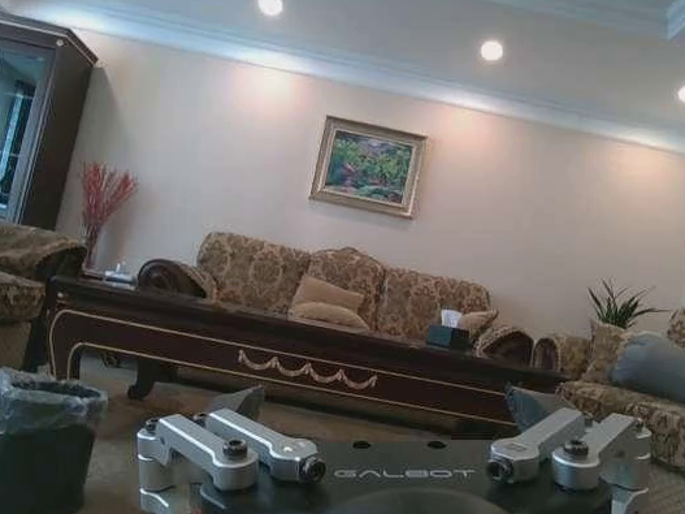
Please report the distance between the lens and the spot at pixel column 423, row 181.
~3947mm
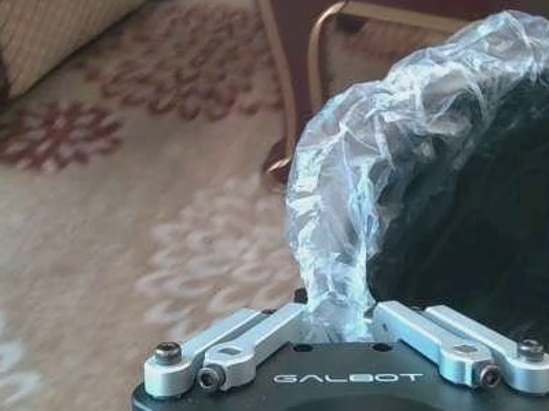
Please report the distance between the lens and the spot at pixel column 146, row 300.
~695mm
